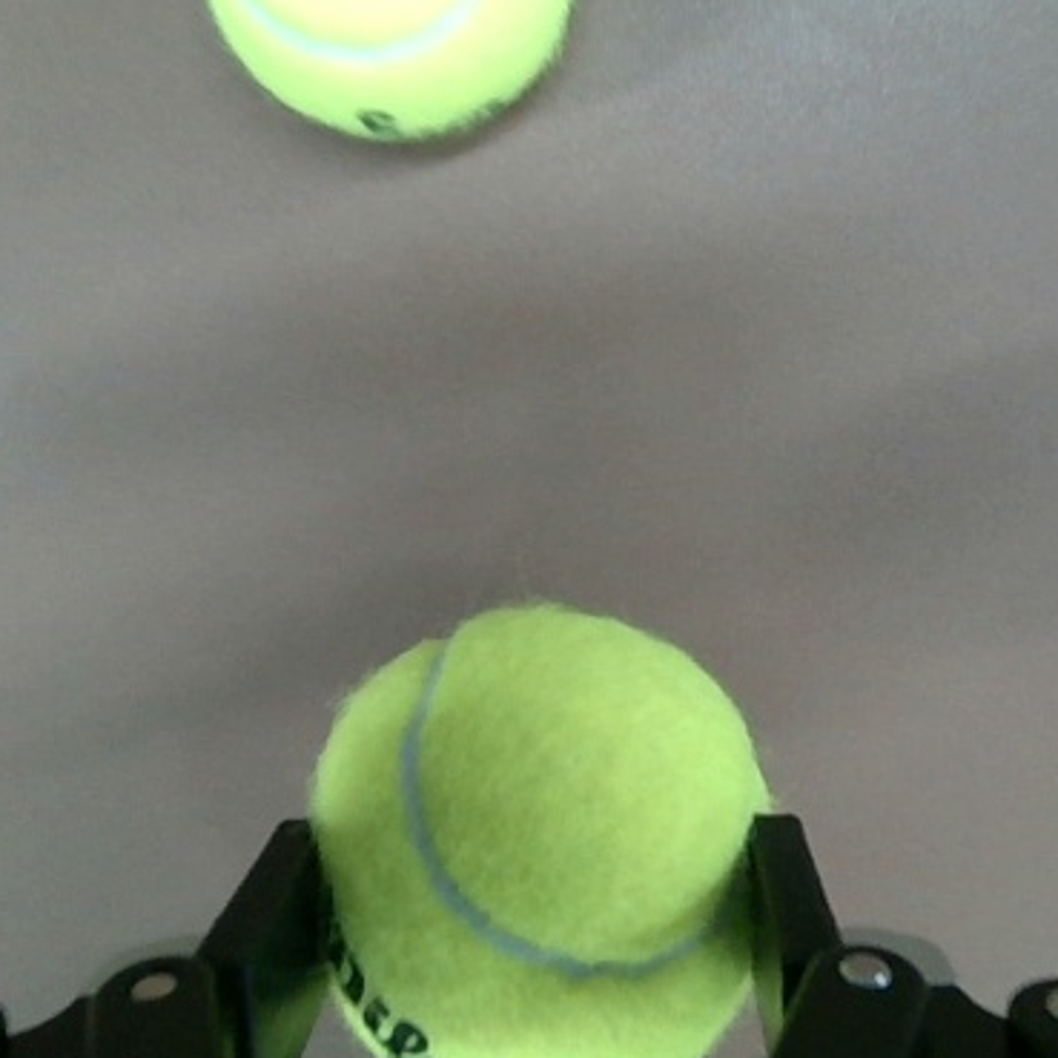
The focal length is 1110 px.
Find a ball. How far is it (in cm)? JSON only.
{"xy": [540, 858], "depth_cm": 13.0}
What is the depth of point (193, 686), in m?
0.278
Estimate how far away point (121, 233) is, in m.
0.249
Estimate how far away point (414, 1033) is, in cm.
13.0
